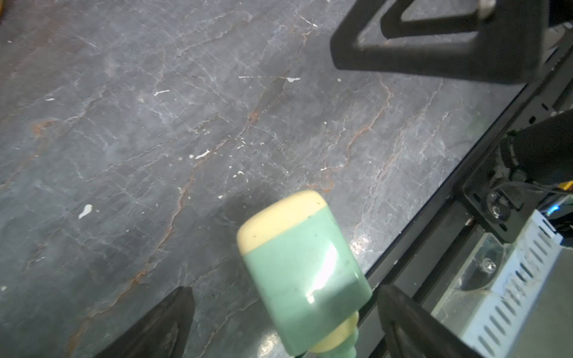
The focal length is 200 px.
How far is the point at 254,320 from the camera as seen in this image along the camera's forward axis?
159mm

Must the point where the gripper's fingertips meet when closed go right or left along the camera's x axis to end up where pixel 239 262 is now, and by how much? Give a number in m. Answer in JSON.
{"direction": "left", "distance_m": 0.038}

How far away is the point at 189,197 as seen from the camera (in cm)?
17.6

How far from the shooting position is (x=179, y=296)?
8.8 cm

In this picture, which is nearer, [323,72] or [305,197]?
[305,197]

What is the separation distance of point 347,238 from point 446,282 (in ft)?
0.337

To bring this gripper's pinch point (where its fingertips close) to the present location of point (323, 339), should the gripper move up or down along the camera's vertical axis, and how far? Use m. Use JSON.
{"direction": "down", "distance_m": 0.020}

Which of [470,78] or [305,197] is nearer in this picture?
[470,78]

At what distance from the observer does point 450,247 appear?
0.203m

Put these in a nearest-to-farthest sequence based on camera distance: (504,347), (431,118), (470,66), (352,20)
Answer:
1. (470,66)
2. (352,20)
3. (504,347)
4. (431,118)

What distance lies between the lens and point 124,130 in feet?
0.595

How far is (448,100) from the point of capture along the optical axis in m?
0.253

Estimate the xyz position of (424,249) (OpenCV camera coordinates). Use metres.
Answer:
(0.137, 0.064, 0.196)

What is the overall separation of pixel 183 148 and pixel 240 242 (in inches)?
4.88

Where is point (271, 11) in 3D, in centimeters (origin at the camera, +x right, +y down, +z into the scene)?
(-1.7, -19.4, 24.5)

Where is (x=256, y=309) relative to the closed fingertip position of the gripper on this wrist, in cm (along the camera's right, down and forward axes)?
(-2.3, 4.7, 6.6)

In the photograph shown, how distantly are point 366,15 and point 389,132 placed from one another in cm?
15.9

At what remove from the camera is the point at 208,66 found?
0.212 meters

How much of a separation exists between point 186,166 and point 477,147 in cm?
32.6

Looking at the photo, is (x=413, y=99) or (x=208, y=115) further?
(x=413, y=99)

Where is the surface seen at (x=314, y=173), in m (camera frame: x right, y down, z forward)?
(0.030, -0.007, 0.199)

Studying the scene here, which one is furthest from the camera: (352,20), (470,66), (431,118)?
(431,118)

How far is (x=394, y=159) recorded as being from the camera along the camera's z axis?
0.218 meters

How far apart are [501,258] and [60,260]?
39.4cm

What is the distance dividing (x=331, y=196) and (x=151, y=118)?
0.186m

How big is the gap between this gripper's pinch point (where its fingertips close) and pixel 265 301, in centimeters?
1.0

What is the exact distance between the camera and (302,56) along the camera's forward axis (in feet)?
0.770
